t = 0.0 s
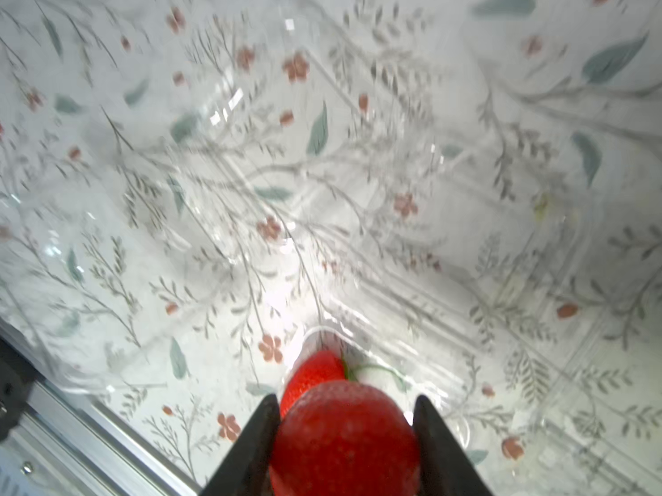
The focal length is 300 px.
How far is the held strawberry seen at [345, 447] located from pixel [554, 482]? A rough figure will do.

18 cm

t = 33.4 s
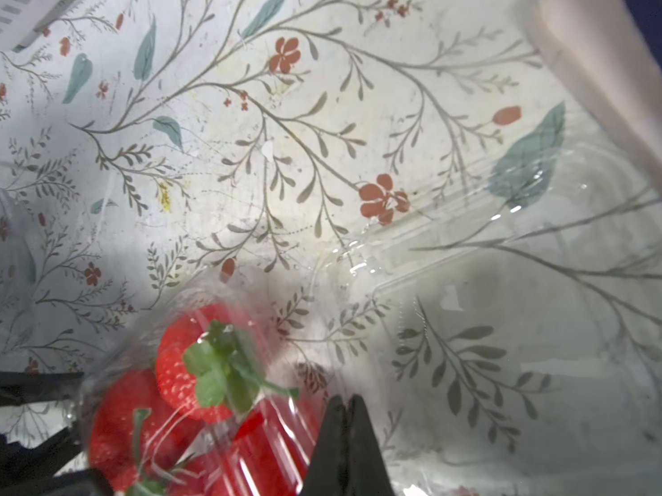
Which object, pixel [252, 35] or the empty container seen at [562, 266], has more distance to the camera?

Pixel [252, 35]

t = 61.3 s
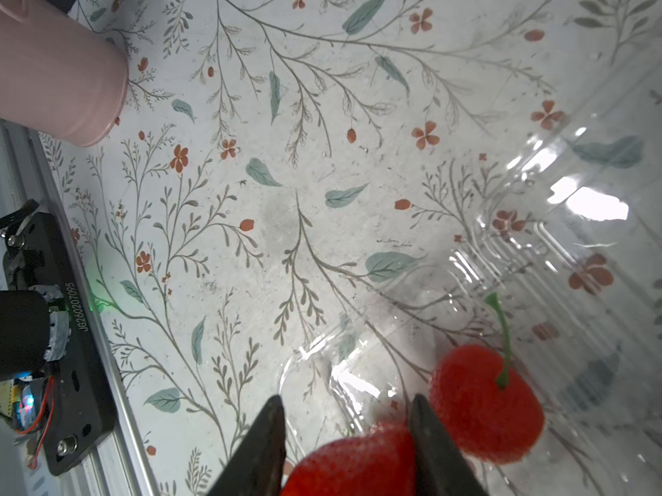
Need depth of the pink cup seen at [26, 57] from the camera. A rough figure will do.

21 cm

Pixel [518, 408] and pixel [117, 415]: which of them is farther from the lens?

Pixel [117, 415]

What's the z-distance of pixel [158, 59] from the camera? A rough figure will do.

25 cm

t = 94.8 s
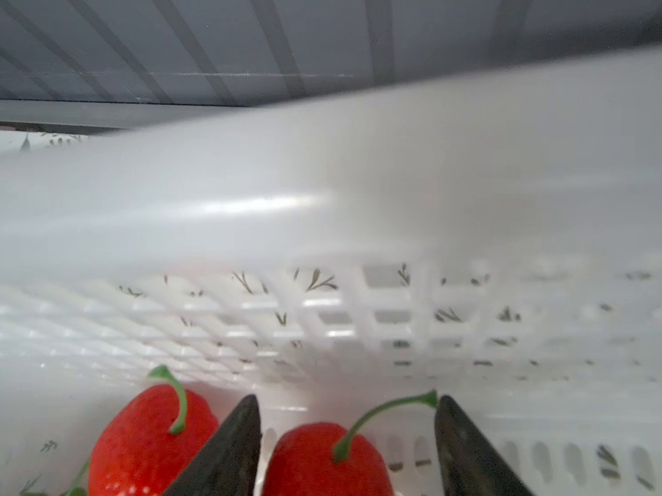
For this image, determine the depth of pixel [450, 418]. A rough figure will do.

8 cm

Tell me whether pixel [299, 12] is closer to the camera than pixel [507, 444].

No

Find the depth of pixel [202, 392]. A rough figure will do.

13 cm

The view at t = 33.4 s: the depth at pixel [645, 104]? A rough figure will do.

8 cm

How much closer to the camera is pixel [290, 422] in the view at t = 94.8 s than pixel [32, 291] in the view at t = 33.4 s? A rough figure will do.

10 cm

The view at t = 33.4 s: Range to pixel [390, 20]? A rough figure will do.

11 cm

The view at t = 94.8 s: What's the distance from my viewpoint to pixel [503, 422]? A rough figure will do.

10 cm

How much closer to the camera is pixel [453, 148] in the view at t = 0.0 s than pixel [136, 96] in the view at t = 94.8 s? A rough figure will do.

7 cm

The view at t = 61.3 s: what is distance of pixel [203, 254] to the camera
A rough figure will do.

21 cm

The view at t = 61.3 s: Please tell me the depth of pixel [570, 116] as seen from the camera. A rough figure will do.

13 cm

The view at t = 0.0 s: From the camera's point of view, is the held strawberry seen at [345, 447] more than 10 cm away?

No

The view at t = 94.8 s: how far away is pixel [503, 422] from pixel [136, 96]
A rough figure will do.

29 cm

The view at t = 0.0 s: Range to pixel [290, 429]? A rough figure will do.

7 cm

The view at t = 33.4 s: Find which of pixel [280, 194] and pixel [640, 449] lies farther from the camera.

Pixel [280, 194]

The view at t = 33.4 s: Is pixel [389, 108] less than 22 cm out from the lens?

Yes

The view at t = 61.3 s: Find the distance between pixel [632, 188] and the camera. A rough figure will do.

11 cm

